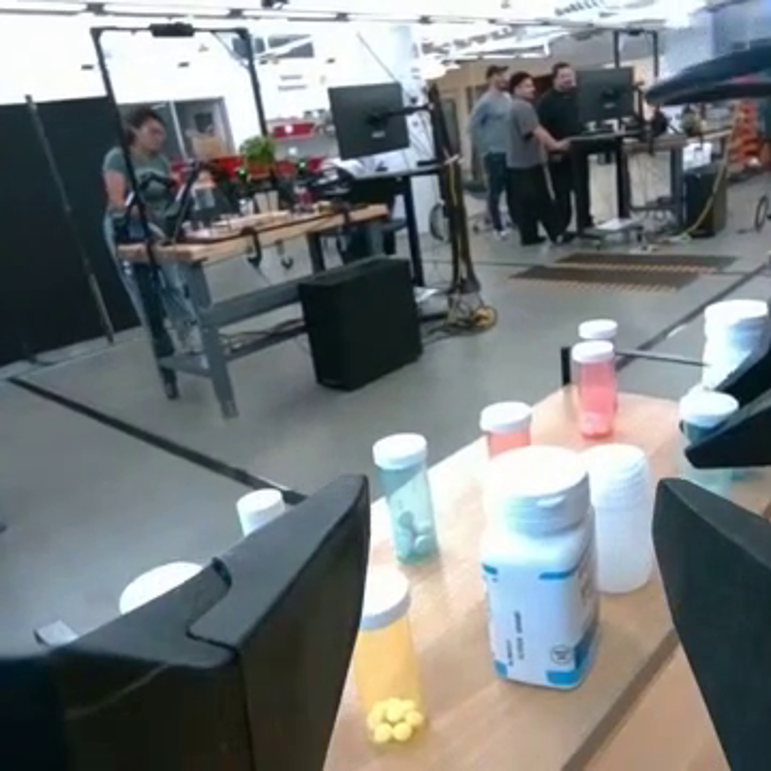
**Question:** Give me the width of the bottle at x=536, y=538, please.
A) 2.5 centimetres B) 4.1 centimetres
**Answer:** B) 4.1 centimetres

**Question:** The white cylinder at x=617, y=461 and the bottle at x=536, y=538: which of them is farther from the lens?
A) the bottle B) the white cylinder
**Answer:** B) the white cylinder

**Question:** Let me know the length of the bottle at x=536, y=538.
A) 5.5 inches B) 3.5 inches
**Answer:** B) 3.5 inches

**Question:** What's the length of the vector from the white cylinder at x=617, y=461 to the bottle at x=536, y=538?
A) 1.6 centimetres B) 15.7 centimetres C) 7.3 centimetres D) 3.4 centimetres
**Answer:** C) 7.3 centimetres

